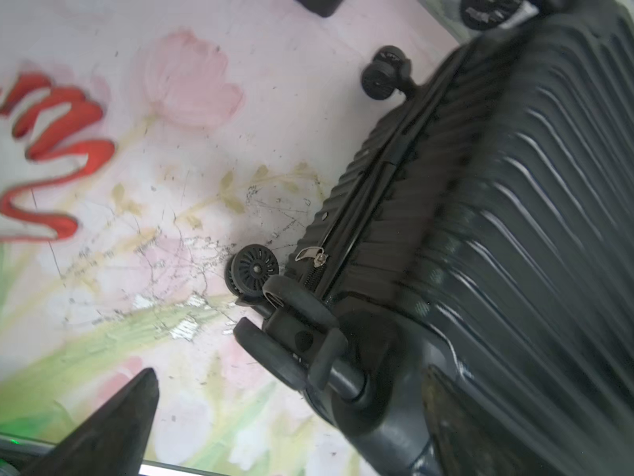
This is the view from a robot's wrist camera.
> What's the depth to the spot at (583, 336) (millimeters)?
about 207 mm
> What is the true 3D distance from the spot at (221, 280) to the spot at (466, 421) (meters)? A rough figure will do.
about 0.27 m
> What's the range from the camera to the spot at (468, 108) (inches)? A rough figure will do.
about 8 in
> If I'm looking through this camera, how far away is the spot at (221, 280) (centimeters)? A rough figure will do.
about 30 cm
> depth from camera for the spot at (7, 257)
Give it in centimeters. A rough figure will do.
about 22 cm
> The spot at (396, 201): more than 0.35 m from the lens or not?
nope
